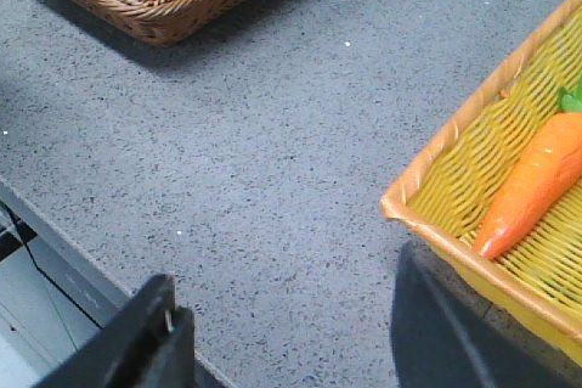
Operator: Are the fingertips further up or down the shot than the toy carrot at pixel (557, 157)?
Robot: down
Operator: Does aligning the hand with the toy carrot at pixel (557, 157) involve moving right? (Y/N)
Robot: Y
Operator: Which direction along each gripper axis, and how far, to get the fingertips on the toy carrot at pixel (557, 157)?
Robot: right 175mm, down 69mm, forward 264mm
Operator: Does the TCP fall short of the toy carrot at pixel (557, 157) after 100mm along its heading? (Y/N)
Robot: Y
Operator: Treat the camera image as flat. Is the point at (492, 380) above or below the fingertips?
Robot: below
